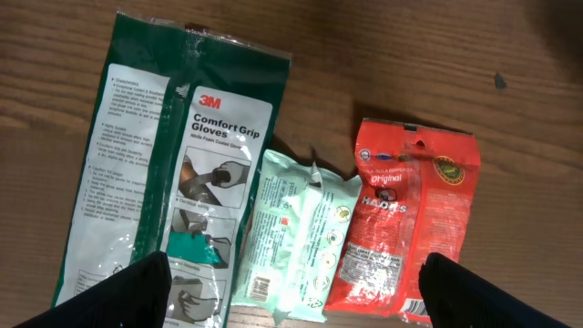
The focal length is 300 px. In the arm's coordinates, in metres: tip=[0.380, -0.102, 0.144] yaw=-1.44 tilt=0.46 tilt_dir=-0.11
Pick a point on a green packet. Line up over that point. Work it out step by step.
Green packet: at (306, 199)
Spot straight below the gripper: (271, 207)
Offset right in the image ≈ 0.026 m
Offset up in the image ≈ 0.006 m
Image right, in the arm's axes = (cos(yaw), sin(yaw)) = (cos(-1.44), sin(-1.44)) = (0.130, -0.991)
Image up, in the arm's axes = (-sin(yaw), cos(yaw)) = (0.991, 0.130)
Move = offset right × image right + offset up × image up = 0.026 × (0.130, -0.991) + 0.006 × (0.991, 0.130) = (0.009, -0.025) m
New position = tip + move = (0.380, -0.102) + (0.009, -0.025) = (0.389, -0.127) m
Length of the move = √(0.009² + (-0.025)²) = 0.027 m
Lined up before the move (within 0.02 m)? 0.027 ≥ 0.02, so no
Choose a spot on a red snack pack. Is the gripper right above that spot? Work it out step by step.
Red snack pack: at (417, 160)
Spot straight below the gripper: (271, 207)
Offset right in the image ≈ 0.114 m
Offset up in the image ≈ 0.036 m
Image right, in the arm's axes = (cos(yaw), sin(yaw)) = (cos(-1.44), sin(-1.44)) = (0.130, -0.991)
Image up, in the arm's axes = (-sin(yaw), cos(yaw)) = (0.991, 0.130)
Move = offset right × image right + offset up × image up = 0.114 × (0.130, -0.991) + 0.036 × (0.991, 0.130) = (0.050, -0.108) m
New position = tip + move = (0.380, -0.102) + (0.050, -0.108) = (0.430, -0.210) m
Length of the move = √(0.050² + (-0.108)²) = 0.119 m
Lined up (within 0.02 m)? 0.119 ≥ 0.02, so no
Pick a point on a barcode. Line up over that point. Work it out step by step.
Barcode: at (414, 306)
Spot straight below the gripper: (271, 207)
Offset right in the image ≈ 0.114 m
Offset up in the image ≈ -0.079 m
Image right, in the arm's axes = (cos(yaw), sin(yaw)) = (cos(-1.44), sin(-1.44)) = (0.130, -0.991)
Image up, in the arm's axes = (-sin(yaw), cos(yaw)) = (0.991, 0.130)
Move = offset right × image right + offset up × image up = 0.114 × (0.130, -0.991) + (-0.079) × (0.991, 0.130) = (-0.063, -0.123) m
New position = tip + move = (0.380, -0.102) + (-0.063, -0.123) = (0.317, -0.225) m
Length of the move = √((-0.063)² + (-0.123)²) = 0.138 m
Lined up before the move (within 0.02 m)? 0.138 ≥ 0.02, so no
